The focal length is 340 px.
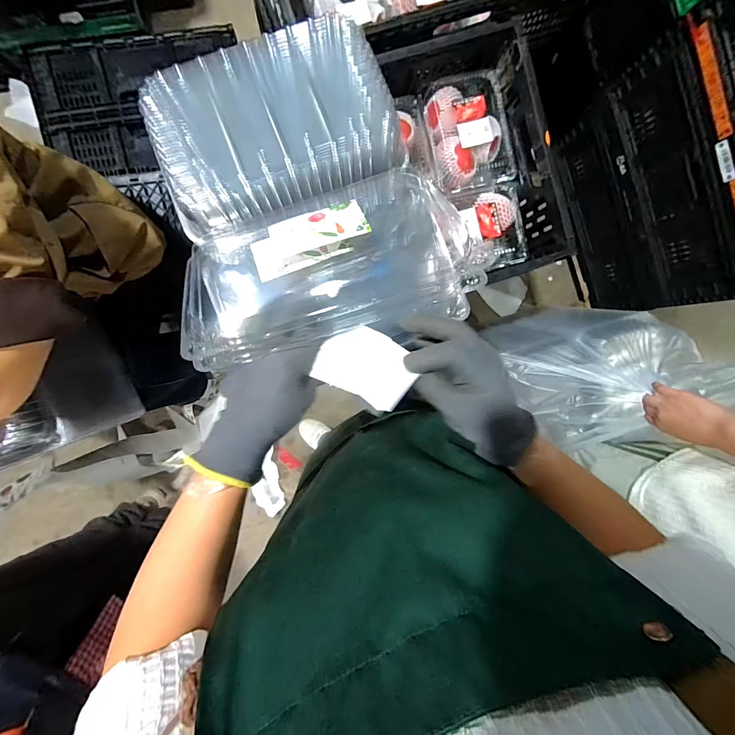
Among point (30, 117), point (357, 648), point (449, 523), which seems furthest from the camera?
point (30, 117)

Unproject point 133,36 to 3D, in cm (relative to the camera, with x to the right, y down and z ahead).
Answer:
(-70.0, -99.0, 100.2)

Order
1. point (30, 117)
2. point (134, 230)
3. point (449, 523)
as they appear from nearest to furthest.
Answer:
point (449, 523) → point (134, 230) → point (30, 117)

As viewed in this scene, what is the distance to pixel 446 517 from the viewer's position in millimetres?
233

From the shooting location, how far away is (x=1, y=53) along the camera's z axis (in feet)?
3.206

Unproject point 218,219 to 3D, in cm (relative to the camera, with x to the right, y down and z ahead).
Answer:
(-16.0, -15.9, 36.0)

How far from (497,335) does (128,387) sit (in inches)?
35.80

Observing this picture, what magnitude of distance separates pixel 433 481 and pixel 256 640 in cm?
15.9

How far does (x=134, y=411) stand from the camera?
721 mm

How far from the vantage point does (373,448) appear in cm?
39.2

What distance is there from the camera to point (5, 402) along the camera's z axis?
46.7 centimetres

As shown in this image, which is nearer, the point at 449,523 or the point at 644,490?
the point at 449,523

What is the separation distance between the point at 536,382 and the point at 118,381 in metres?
0.863

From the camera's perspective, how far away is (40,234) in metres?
0.513

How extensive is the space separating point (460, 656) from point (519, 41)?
80.9cm

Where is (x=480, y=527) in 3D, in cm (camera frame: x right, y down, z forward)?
(7.3, 10.4, 21.8)

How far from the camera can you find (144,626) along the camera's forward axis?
253 mm

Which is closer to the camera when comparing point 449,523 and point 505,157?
point 449,523

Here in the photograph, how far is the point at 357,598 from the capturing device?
203 mm

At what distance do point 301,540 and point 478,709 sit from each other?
0.518ft

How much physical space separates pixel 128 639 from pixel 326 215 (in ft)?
1.267

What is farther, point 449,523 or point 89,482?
point 89,482

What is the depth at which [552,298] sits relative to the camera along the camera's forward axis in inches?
52.46
